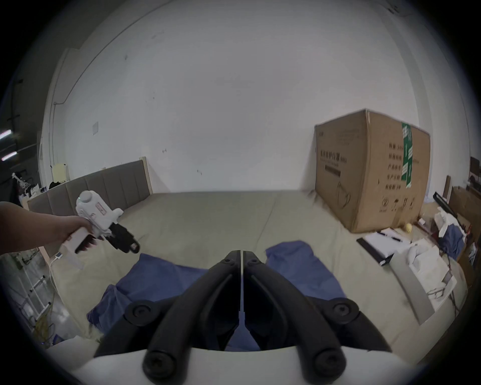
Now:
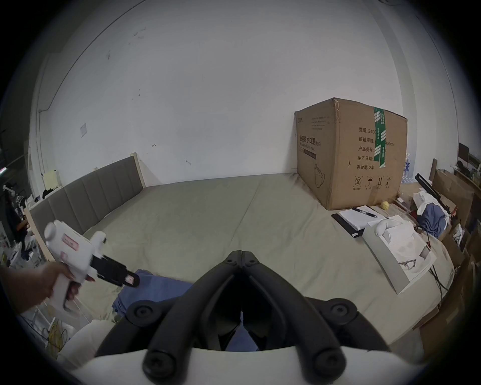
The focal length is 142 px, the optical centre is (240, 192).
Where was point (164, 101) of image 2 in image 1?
[179, 105]
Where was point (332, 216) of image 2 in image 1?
[358, 241]
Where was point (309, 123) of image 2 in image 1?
[332, 138]
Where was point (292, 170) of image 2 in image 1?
[309, 187]
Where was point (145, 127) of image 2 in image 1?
[157, 131]
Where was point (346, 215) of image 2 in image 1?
[372, 240]
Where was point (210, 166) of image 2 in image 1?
[222, 178]
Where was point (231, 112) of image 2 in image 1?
[249, 121]
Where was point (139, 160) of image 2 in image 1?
[149, 164]
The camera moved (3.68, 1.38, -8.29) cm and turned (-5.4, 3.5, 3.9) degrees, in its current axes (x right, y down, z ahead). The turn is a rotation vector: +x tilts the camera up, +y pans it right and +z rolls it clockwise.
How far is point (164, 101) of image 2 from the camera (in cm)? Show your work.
Match in image 1: (179, 105)
Lens distortion: too large to triangulate
Estimated depth ≈ 95.8 cm
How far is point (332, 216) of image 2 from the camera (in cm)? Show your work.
Match in image 1: (358, 241)
Lens distortion: too large to triangulate
Estimated depth ≈ 53.5 cm
